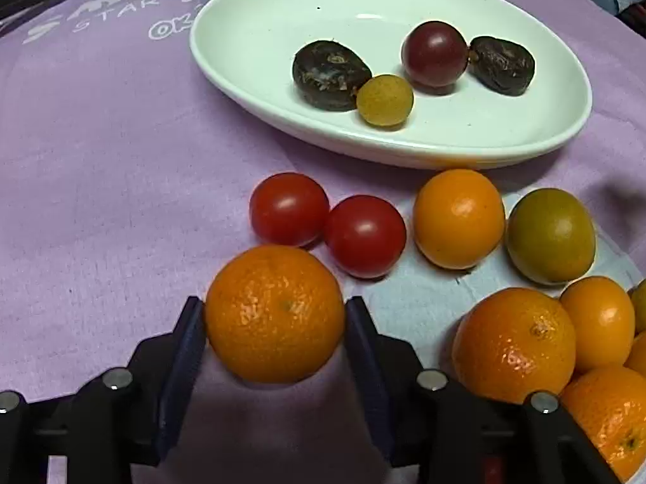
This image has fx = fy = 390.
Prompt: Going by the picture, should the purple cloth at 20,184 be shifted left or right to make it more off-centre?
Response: left

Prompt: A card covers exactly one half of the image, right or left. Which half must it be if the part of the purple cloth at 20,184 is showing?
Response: right

